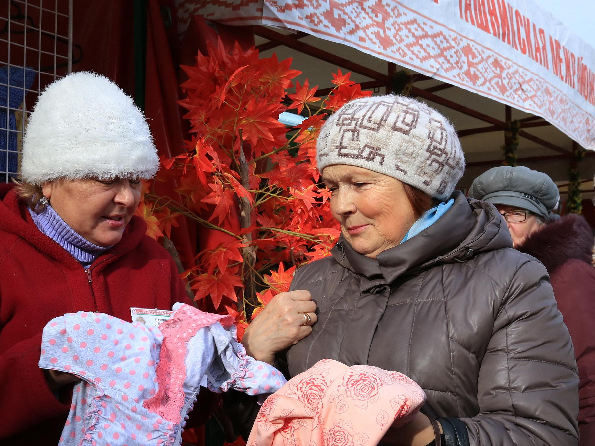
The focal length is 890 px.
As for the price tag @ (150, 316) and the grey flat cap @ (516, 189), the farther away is the grey flat cap.
